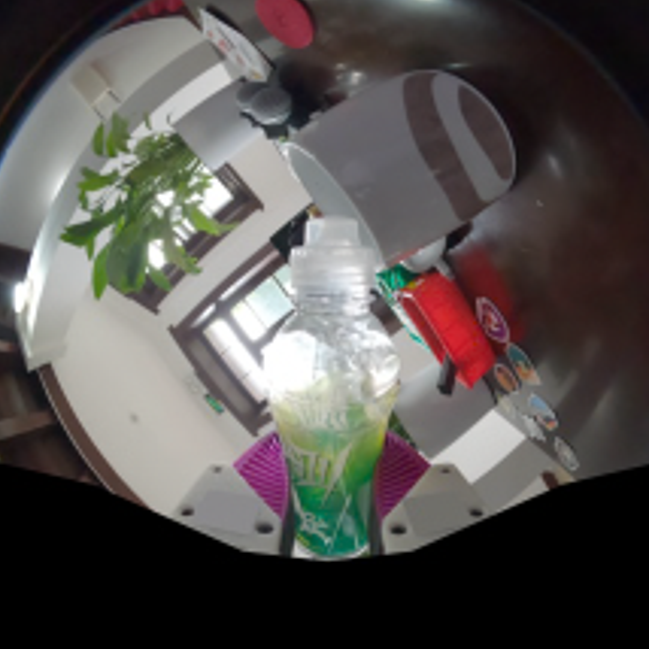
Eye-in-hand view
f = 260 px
- In this photo, does the surface at [174, 483] lie less than 1.7 m from the point the shot was taken from? Answer in JSON.
- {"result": false}
- In this photo, does the surface at [162, 171] lie less than 0.24 m from the point the shot was taken from? Answer in JSON.
- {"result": false}
- In this photo, does the surface at [520, 262] lie less than 0.1 m from the point the shot was taken from? Answer in JSON.
- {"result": false}
- In this photo, does the surface at [171, 292] lie less than 8 m from the point the shot was taken from? Answer in JSON.
- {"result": true}
- In this photo, does the surface at [168, 416] lie less than 4 m from the point the shot was taken from? Answer in JSON.
- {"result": true}
- In this photo, does the surface at [459, 298] lie less than 0.1 m from the point the shot was taken from? Answer in JSON.
- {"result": false}
- What's the distance to the surface at [110, 292] from the camera position (meters)? Answer in JSON.
- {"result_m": 2.87}
- Please determine how far apart the surface at [168, 416] and the surface at [171, 292] are. Answer in meters. Answer in JSON.
- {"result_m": 1.73}
